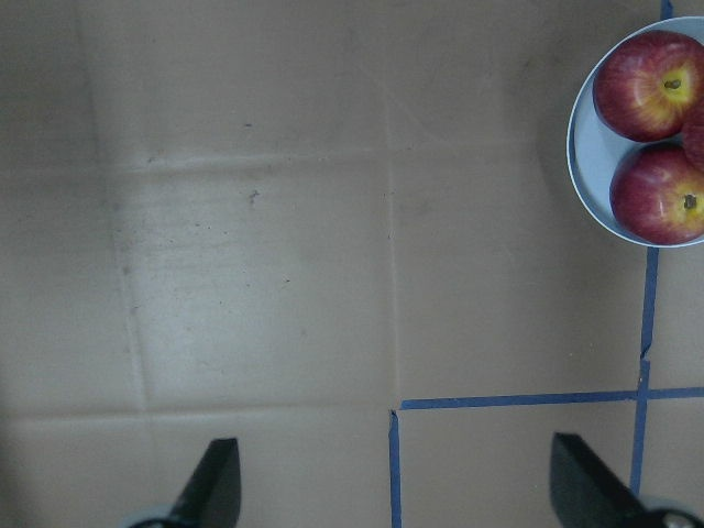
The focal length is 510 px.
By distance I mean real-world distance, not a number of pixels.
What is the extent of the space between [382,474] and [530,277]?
0.240m

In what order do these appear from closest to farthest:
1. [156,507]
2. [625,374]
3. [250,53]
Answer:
[250,53], [625,374], [156,507]

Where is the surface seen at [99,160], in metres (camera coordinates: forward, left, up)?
(0.445, 0.222, 0.092)

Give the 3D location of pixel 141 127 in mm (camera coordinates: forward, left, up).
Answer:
(438, 182, 119)

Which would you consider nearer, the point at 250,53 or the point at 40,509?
the point at 250,53

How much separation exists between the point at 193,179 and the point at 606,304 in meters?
0.385

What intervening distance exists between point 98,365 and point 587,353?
0.461 meters

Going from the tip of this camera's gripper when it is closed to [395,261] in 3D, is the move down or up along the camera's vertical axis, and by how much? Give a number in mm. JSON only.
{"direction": "up", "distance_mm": 62}

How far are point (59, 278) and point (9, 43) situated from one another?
0.205 meters

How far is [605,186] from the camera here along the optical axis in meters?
0.431

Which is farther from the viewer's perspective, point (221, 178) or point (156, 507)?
point (156, 507)

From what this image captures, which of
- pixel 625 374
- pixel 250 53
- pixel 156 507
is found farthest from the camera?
pixel 156 507

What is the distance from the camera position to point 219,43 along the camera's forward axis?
0.422 meters

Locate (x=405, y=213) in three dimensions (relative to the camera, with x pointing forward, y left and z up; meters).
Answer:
(0.448, -0.046, 0.045)

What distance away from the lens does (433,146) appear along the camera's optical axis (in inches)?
17.14

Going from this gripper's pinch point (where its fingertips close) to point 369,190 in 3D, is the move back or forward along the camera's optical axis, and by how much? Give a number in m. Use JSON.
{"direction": "forward", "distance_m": 0.284}

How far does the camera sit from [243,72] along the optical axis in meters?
0.426

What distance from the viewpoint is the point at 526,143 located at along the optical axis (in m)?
0.432

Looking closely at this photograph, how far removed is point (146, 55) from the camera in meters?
0.426

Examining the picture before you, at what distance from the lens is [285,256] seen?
459 mm

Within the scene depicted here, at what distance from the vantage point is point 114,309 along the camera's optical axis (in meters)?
0.474

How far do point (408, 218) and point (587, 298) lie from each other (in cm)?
17.8

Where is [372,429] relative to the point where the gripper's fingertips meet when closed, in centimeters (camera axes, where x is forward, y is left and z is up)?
(33.4, -0.6, -10.1)

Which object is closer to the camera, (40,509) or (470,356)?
(470,356)

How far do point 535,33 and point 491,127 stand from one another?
0.080 meters

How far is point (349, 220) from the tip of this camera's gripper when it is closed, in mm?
307

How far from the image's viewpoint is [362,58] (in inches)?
16.60
